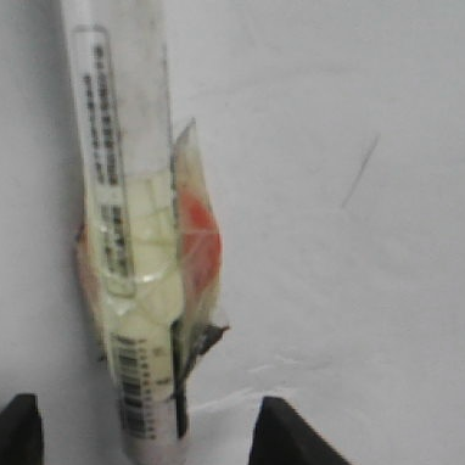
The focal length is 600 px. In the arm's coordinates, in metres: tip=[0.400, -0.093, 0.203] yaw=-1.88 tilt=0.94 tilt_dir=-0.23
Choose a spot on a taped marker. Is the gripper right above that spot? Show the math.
Taped marker: pixel (129, 280)
Where the gripper would land: (145, 438)
Gap right in the image ~ -0.001 m
Gap up in the image ~ 0.009 m
Image right, in the arm's axes = (cos(yaw), sin(yaw)) = (cos(-1.88), sin(-1.88)) = (-0.304, -0.953)
Image up, in the arm's axes = (-sin(yaw), cos(yaw)) = (0.953, -0.304)
Move = gap right * image right + gap up * image up = -0.001 * (-0.304, -0.953) + 0.009 * (0.953, -0.304) = (0.009, -0.002) m
Target = tip + move = (0.400, -0.093) + (0.009, -0.002) = (0.409, -0.095) m
Length of the move = sqrt(0.009**2 + (-0.002)**2) = 0.009 m
Lined up (within 0.02 m)? 0.009 < 0.02, so yes
